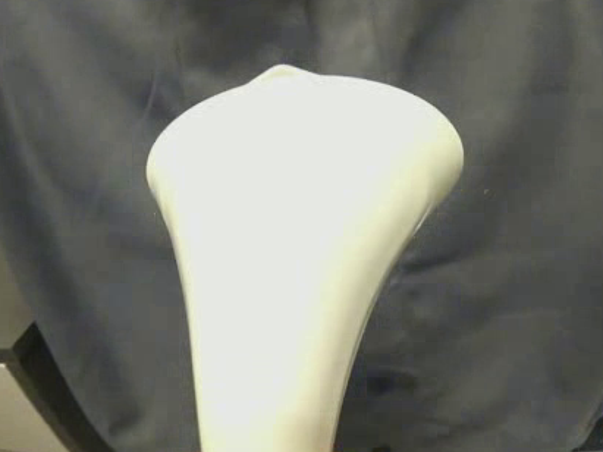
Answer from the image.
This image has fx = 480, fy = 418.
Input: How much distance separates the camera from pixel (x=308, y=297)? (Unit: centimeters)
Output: 11.5
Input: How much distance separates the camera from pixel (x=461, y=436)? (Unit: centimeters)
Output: 28.6
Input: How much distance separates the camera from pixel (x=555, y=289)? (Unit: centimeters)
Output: 24.7
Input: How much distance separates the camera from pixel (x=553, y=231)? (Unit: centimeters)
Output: 23.5
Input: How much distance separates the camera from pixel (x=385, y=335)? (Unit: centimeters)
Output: 26.5
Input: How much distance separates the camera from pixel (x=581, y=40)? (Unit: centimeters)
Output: 19.6
